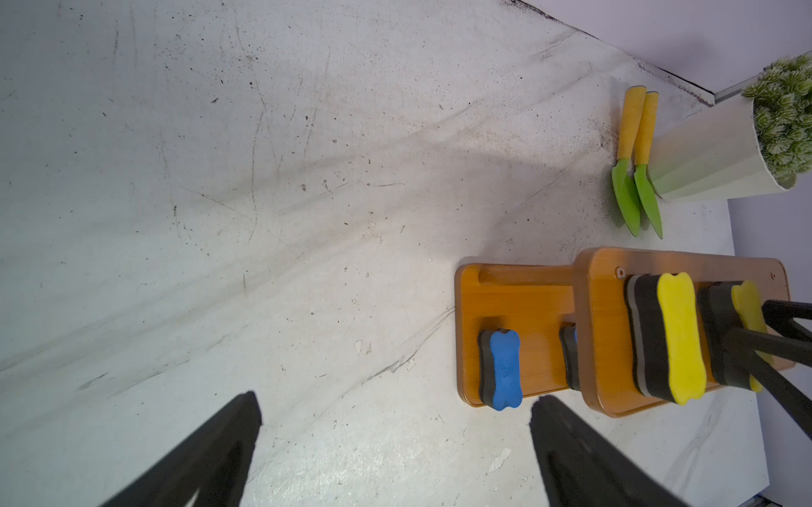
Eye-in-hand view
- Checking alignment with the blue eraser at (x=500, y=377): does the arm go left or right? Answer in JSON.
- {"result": "right"}
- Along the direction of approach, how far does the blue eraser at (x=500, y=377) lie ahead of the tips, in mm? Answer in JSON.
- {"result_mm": 132}
